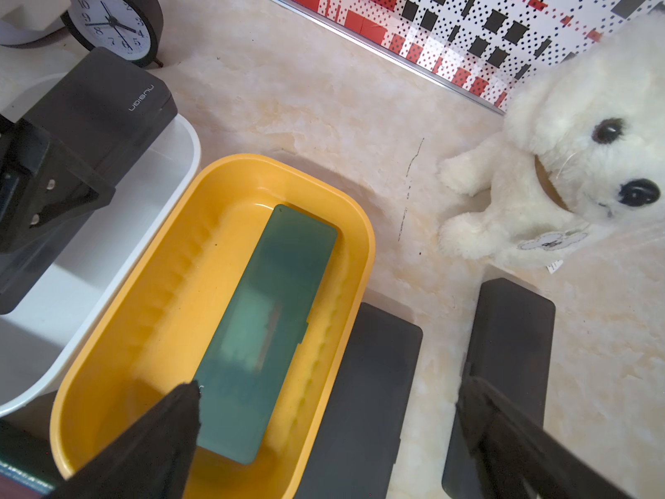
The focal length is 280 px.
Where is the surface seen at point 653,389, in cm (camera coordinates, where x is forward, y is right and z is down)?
(32.1, 35.9, 14.6)

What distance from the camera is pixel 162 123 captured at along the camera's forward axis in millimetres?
235

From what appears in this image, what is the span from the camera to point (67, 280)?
248 millimetres

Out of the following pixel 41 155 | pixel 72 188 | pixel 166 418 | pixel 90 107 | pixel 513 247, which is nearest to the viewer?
pixel 166 418

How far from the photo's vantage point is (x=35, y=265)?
0.632ft

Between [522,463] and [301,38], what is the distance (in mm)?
470

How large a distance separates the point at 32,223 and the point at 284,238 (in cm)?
16.8

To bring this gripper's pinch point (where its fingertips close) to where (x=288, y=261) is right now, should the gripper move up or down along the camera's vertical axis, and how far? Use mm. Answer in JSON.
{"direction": "up", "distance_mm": 39}

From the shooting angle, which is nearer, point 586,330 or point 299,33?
point 586,330

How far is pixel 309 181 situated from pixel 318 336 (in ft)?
0.447

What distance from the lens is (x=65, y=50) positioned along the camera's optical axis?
32.2 centimetres

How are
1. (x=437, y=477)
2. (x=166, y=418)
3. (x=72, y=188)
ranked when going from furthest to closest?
(x=437, y=477)
(x=72, y=188)
(x=166, y=418)

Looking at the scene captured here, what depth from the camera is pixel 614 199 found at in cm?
17.9

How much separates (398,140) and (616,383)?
357 mm

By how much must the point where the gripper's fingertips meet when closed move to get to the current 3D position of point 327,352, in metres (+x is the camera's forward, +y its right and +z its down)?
(0.138, -0.003, 0.030)

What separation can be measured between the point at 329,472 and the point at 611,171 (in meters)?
0.275

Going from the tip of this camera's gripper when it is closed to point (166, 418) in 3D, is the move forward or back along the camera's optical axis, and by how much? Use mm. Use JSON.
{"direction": "back", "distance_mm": 17}

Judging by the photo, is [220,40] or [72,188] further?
[220,40]

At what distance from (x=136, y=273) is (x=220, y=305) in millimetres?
81

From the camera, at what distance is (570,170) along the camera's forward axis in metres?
0.194

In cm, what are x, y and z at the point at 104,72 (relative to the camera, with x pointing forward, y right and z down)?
(21.9, -18.4, -13.3)

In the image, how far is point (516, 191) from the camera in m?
0.253

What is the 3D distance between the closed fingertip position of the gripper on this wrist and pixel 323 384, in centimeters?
12.0

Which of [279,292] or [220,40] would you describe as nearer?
[279,292]

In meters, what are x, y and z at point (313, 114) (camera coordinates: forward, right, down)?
(0.357, -0.025, -0.162)

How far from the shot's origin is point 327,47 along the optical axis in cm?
39.6

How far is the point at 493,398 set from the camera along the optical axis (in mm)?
85
